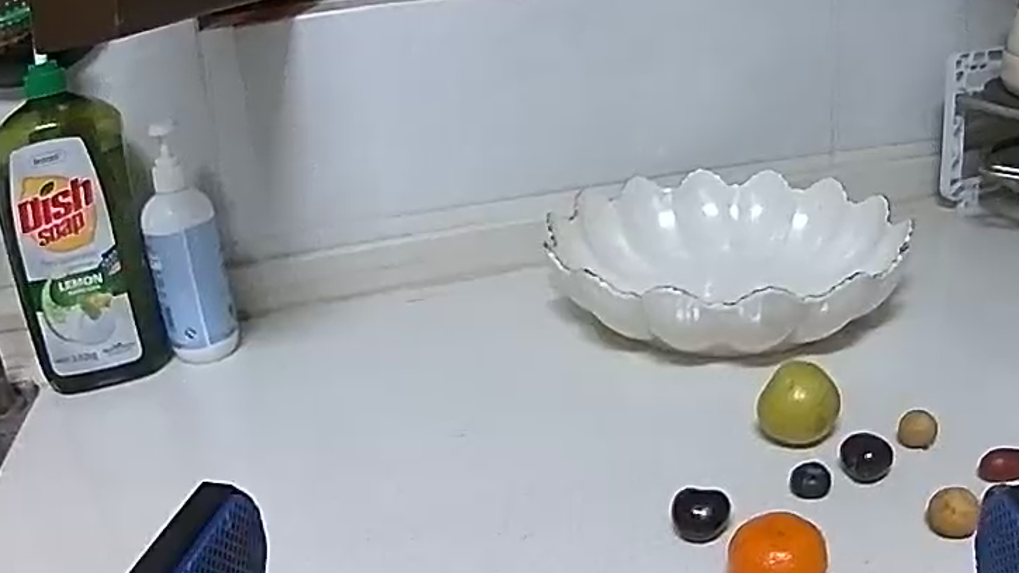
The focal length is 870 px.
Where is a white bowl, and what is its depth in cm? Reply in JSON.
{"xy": [735, 261], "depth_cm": 73.2}
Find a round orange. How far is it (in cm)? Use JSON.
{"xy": [773, 561], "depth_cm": 35.1}
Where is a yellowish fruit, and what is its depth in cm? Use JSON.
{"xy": [797, 407], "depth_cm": 46.5}
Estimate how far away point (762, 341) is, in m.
0.558
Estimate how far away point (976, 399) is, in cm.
51.1
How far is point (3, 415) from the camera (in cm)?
54.2
